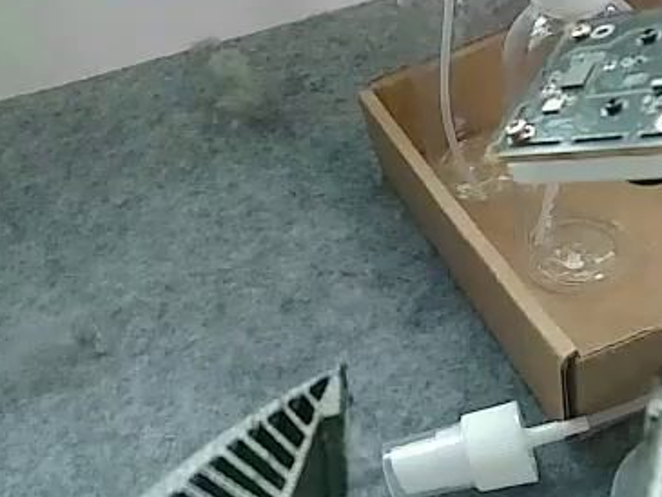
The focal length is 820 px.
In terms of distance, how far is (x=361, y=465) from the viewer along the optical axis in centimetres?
24.6

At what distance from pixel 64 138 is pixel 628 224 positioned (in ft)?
0.90

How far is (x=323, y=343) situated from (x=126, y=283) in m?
0.09

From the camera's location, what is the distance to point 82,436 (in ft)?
0.92

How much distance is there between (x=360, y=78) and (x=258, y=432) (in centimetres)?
30.3

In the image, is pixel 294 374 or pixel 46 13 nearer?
pixel 294 374

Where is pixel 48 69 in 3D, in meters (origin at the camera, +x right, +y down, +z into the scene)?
(-0.151, -0.096, 0.451)

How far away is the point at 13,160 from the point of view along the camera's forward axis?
16.18 inches

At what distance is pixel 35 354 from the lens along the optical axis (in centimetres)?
31.2

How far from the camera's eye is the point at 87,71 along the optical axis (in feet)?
1.49

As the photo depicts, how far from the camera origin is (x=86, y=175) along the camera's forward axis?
0.39m

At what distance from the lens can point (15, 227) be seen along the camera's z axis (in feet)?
1.22

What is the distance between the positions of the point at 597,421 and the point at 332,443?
5.07 inches

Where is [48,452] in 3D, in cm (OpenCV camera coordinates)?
(-9.4, 6.8, 27.7)

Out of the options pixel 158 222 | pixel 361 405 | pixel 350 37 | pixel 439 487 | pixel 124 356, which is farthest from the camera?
pixel 350 37

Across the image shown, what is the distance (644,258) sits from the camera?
27.6cm

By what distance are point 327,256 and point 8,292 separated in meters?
0.13

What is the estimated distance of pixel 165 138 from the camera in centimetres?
39.6

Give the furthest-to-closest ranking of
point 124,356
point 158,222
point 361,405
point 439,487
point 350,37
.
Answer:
point 350,37 > point 158,222 > point 124,356 > point 361,405 > point 439,487

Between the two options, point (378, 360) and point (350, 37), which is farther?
point (350, 37)

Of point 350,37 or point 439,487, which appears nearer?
point 439,487

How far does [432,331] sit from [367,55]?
0.598 feet

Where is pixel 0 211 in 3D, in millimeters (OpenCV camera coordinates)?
(-150, -17, 383)
